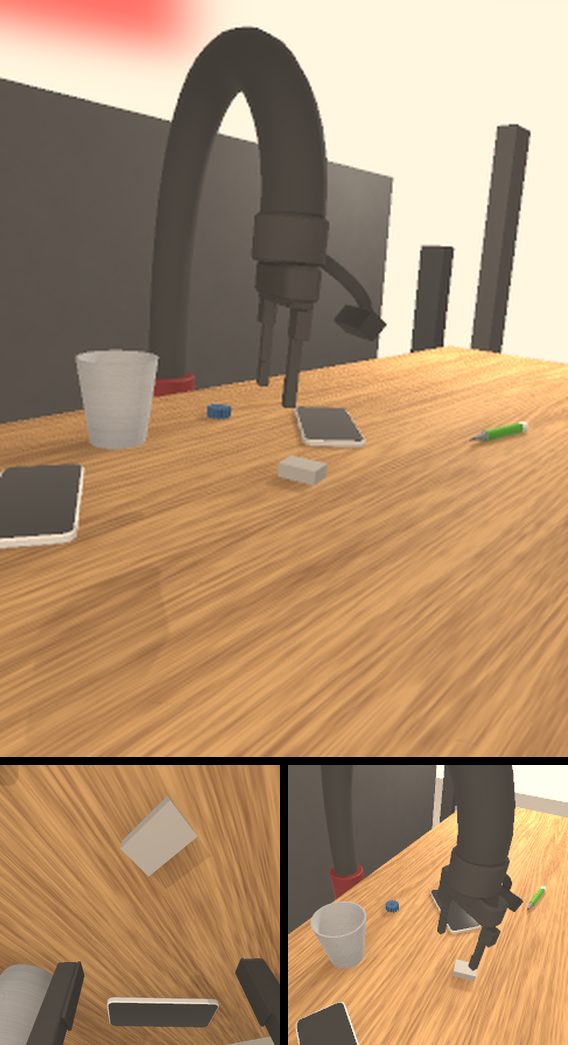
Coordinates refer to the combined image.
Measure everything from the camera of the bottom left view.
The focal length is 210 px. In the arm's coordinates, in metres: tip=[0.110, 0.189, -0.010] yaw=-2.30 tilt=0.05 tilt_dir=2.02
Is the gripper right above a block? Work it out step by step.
Block: pixel (158, 837)
Where the gripper would land: (152, 878)
Error right in the image ≈ 0.003 m
Error up in the image ≈ 0.037 m
Image right, in the arm's axes = (cos(yaw), sin(yaw)) = (cos(-2.30), sin(-2.30)) = (-0.666, -0.746)
Image up, in the arm's axes = (-sin(yaw), cos(yaw)) = (0.746, -0.666)
Move = error right · image right + error up · image up = 0.003 · (-0.666, -0.746) + 0.037 · (0.746, -0.666) = (0.026, -0.027) m
Goal = tip + move = (0.110, 0.189) + (0.026, -0.027) = (0.136, 0.162) m
Length of the move = √(0.026² + (-0.027)²) = 0.037 m
Lined up (within 0.02 m)? 0.037 ≥ 0.02, so no
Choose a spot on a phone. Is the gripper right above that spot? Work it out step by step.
Phone: pixel (161, 1012)
Where the gripper would land: (152, 878)
Error right in the image ≈ 0.018 m
Error up in the image ≈ -0.209 m
Image right, in the arm's axes = (cos(yaw), sin(yaw)) = (cos(-2.30), sin(-2.30)) = (-0.666, -0.746)
Image up, in the arm's axes = (-sin(yaw), cos(yaw)) = (0.746, -0.666)
Move = error right · image right + error up · image up = 0.018 · (-0.666, -0.746) + (-0.209) · (0.746, -0.666) = (-0.168, 0.126) m
Goal = tip + move = (0.110, 0.189) + (-0.168, 0.126) = (-0.058, 0.315) m
Length of the move = √((-0.168)² + 0.126²) = 0.210 m
Lined up (within 0.02 m)? 0.210 ≥ 0.02, so no
